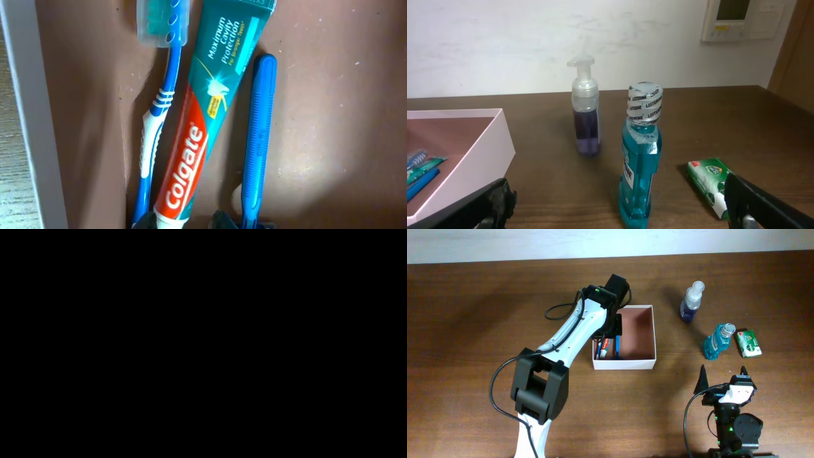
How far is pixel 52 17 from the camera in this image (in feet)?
0.233

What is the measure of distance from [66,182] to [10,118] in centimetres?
10.3

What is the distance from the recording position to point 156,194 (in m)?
0.168

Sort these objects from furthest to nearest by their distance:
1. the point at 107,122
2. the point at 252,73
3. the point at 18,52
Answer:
the point at 252,73, the point at 107,122, the point at 18,52

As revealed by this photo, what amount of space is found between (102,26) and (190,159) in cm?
7.7

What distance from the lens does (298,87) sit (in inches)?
6.19

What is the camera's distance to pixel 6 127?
15.2cm

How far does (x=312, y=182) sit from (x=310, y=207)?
0.060ft

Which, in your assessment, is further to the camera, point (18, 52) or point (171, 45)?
point (171, 45)

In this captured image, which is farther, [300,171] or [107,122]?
[300,171]

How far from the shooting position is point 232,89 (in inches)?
5.50

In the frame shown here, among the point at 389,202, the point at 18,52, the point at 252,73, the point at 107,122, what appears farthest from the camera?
the point at 389,202

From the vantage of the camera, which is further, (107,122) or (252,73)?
(252,73)

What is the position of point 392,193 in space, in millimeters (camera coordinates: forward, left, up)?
(178, -120, -51)

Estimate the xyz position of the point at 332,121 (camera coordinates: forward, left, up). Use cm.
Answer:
(16.3, -7.4, -0.4)

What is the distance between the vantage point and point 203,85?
0.455 feet

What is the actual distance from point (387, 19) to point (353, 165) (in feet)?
0.273

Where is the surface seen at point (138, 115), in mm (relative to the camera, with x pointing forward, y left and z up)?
(154, 37, -1)

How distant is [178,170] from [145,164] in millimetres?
21

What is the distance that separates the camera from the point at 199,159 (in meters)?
0.145

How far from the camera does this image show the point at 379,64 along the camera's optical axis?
156mm

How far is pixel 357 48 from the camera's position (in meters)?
0.153

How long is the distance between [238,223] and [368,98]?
0.108 metres
